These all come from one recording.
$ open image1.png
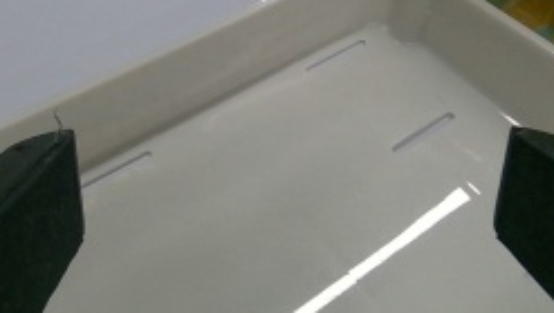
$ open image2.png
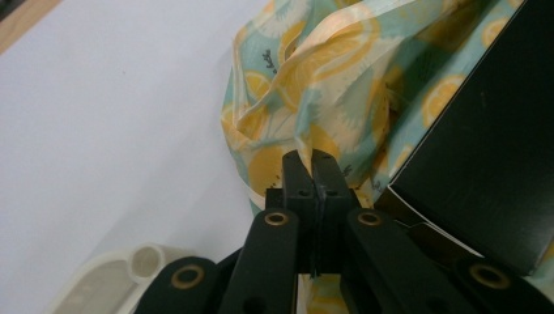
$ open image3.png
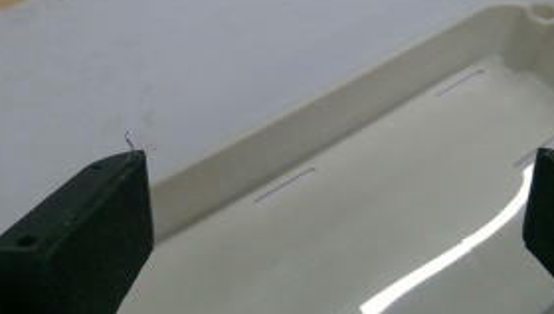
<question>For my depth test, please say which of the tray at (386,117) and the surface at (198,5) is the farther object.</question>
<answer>the surface at (198,5)</answer>
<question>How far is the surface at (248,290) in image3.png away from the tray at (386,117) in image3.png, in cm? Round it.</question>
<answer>around 11 cm</answer>
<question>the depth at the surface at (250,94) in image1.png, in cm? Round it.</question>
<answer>around 21 cm</answer>
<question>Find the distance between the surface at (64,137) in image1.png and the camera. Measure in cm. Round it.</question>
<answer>around 9 cm</answer>
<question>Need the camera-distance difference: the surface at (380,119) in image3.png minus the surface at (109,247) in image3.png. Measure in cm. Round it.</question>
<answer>around 15 cm</answer>
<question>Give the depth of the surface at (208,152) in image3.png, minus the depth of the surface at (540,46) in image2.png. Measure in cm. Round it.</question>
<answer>8 cm</answer>
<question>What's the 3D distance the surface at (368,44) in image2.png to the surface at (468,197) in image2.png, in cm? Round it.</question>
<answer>around 6 cm</answer>
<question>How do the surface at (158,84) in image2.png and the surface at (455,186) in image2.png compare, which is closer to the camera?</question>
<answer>the surface at (455,186) in image2.png</answer>
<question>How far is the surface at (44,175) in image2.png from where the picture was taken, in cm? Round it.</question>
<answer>around 19 cm</answer>
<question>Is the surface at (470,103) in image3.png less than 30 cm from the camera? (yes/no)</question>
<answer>yes</answer>
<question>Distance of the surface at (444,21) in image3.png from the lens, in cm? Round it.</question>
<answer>around 27 cm</answer>
